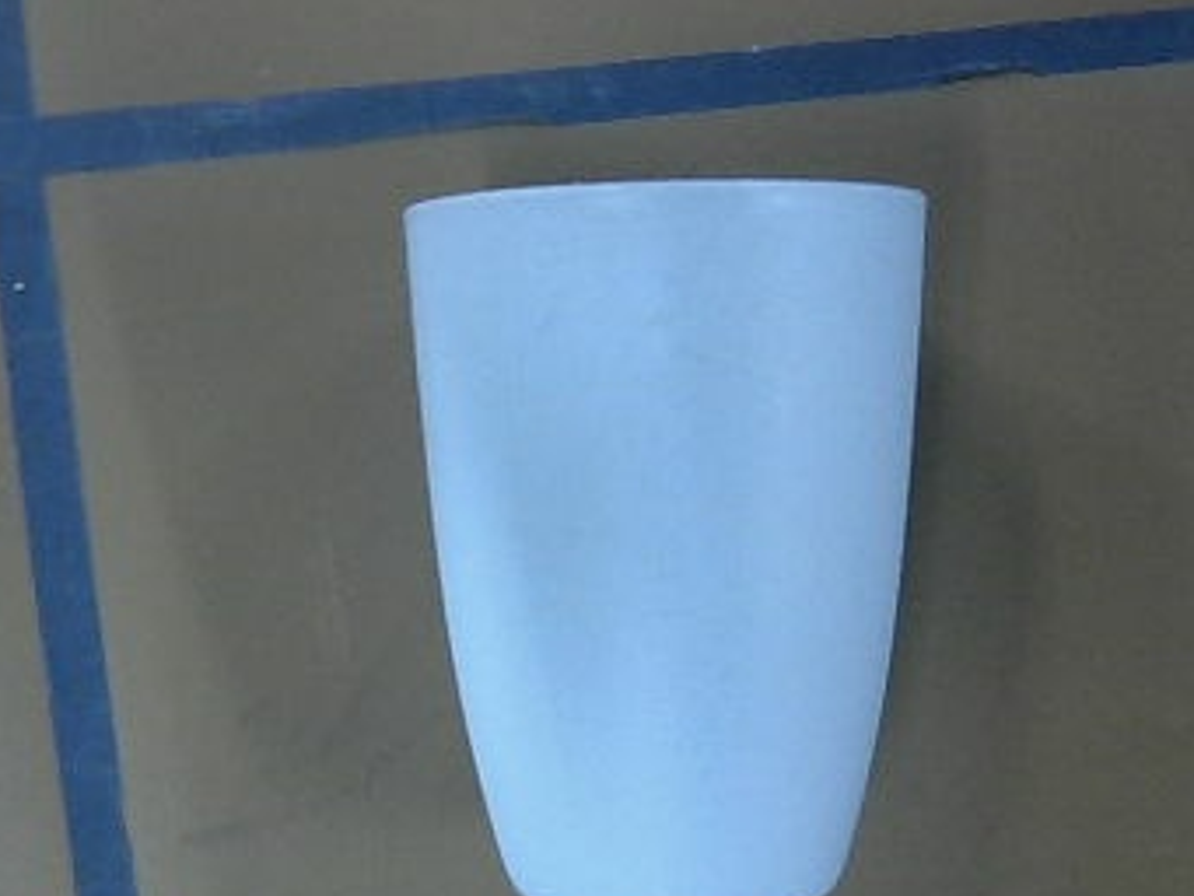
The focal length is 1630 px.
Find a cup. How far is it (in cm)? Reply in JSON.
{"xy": [667, 365], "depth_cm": 21.4}
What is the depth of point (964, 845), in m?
0.294
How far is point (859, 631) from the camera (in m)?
0.234
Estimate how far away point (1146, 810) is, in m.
0.299
